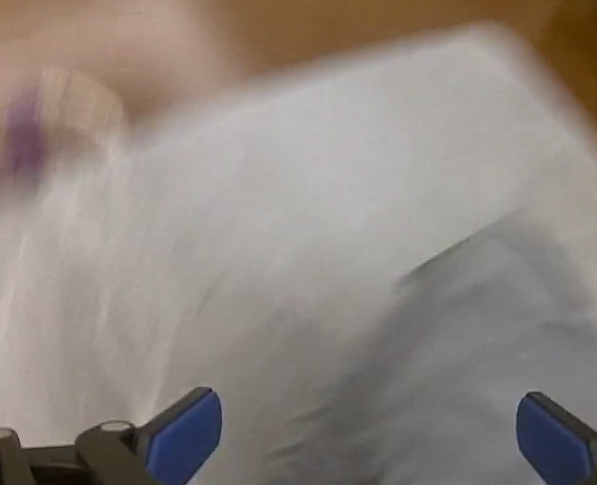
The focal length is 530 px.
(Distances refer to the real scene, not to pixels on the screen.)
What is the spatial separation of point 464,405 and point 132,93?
88.5 cm

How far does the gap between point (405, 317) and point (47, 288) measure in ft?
0.666

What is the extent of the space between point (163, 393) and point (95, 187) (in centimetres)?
13.1

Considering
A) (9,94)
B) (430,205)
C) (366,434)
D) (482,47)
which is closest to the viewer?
(366,434)

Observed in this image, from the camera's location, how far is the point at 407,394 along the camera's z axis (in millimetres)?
277

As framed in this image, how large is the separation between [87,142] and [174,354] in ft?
1.307

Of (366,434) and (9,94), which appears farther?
(9,94)

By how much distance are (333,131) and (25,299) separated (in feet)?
0.716

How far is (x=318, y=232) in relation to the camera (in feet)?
1.040

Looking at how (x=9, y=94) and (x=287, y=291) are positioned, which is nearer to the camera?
(x=287, y=291)

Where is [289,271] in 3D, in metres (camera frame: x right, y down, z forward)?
(-0.005, 0.016, 0.303)

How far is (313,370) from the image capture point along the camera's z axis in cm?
27.9

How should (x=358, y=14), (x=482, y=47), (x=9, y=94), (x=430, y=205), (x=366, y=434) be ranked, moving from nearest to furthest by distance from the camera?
(x=366, y=434), (x=430, y=205), (x=482, y=47), (x=9, y=94), (x=358, y=14)

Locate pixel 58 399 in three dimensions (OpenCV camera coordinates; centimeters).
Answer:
(-12.8, 7.9, 25.7)

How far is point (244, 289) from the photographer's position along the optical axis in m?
0.295

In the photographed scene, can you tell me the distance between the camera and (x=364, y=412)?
0.270 metres

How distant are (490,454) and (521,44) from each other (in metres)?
1.186

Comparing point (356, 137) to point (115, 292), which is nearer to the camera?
point (115, 292)

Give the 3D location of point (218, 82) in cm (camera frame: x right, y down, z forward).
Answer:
(-15.7, -30.3, 100.1)

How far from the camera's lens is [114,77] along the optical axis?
3.233 feet

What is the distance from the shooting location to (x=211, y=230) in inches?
12.19

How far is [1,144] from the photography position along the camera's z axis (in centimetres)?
57.6

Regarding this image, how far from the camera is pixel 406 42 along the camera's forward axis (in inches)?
44.35
